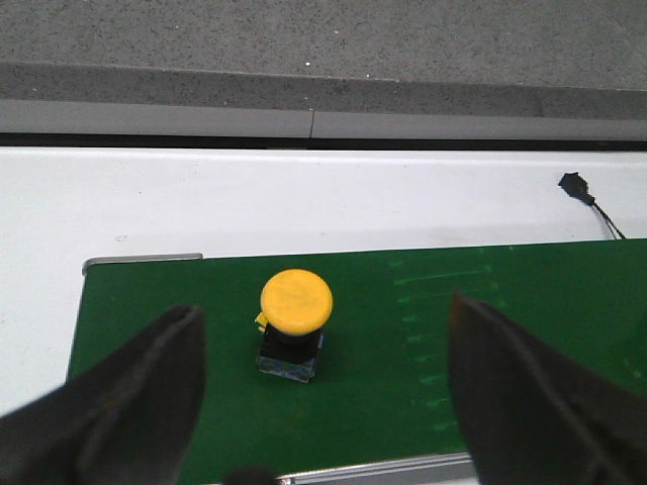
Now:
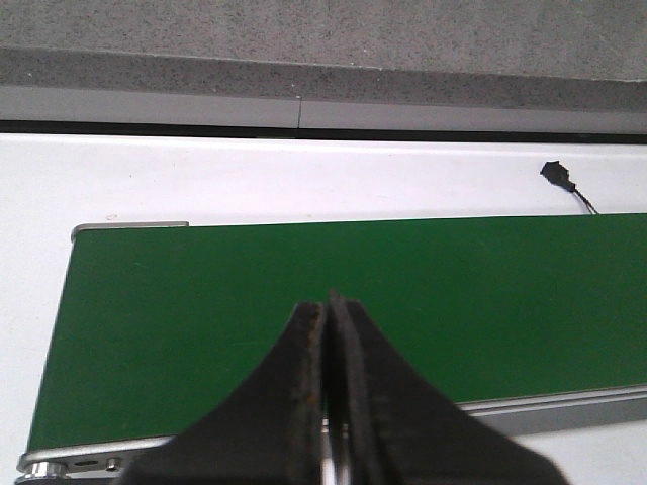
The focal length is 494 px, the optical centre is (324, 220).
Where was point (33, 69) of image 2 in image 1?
[38, 84]
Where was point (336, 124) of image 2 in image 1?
[349, 134]
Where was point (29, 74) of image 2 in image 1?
[34, 89]
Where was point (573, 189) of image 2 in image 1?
[592, 202]
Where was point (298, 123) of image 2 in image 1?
[311, 134]
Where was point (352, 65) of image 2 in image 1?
[367, 77]
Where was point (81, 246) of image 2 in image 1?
[92, 281]
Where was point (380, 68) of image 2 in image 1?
[397, 80]
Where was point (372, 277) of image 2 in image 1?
[390, 312]
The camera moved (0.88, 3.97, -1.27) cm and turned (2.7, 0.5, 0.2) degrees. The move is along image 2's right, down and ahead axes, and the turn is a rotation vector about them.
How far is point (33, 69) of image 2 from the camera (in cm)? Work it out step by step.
Same point in image 1: (38, 84)
Lens distortion: small
Corrected for the turn = (38, 84) rotated by (-2.7, -0.5, -0.2) degrees = (35, 109)
Disparity in y = 109 - 69 = 40 px
Pixels from centre = 109 - 220 = -111 px
Depth = (focal length × move down - pixels from centre × move ahead) / disparity = (494 × 3.97 - (-111) × (-1.27)) / 40 = (1961.18 - 140.97) / 40 = 1820.21 / 40 = 45.5 cm
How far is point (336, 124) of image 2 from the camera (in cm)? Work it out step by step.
Same point in image 1: (349, 134)
Lens distortion: small
Corrected for the turn = (349, 134) rotated by (-2.7, -0.5, -0.2) degrees = (344, 158)
Disparity in y = 158 - 124 = 34 px
Pixels from centre = 158 - 220 = -62 px
Depth = (focal length × move down - pixels from centre × move ahead) / disparity = (494 × 3.97 - (-62) × (-1.27)) / 34 = (1961.18 - 78.74) / 34 = 1882.44 / 34 = 55.4 cm
